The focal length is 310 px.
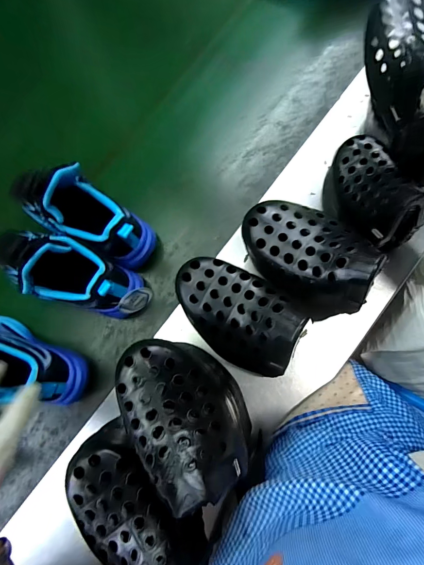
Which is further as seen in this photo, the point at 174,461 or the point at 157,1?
the point at 157,1

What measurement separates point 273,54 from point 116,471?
2.160 feet

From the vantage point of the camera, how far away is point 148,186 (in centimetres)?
51.9

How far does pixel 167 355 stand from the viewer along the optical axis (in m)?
0.277

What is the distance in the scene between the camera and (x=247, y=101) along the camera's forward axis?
0.554 m

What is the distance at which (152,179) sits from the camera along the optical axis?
525 millimetres

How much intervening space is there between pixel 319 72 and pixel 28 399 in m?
0.637

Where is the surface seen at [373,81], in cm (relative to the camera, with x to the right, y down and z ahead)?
(16.9, -20.6, 33.3)

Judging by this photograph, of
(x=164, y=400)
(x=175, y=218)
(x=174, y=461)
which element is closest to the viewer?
(x=174, y=461)

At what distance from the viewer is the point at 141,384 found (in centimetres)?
26.3

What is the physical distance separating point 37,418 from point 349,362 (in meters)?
0.469

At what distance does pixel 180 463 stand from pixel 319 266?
0.212 meters

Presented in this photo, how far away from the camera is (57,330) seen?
505 mm

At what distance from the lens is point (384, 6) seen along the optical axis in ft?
1.014

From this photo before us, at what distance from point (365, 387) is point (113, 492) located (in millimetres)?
314

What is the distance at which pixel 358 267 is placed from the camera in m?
0.274

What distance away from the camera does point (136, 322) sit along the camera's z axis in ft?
1.577

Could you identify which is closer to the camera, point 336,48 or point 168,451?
point 168,451

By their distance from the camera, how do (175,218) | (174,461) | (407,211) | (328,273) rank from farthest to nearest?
(175,218) > (407,211) > (328,273) > (174,461)

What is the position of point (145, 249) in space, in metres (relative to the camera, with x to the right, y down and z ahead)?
(-0.093, -0.045, 0.472)

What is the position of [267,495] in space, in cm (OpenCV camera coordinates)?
(5.3, 20.5, 27.3)

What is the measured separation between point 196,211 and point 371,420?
38.2 centimetres

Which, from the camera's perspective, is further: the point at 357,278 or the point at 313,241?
the point at 313,241
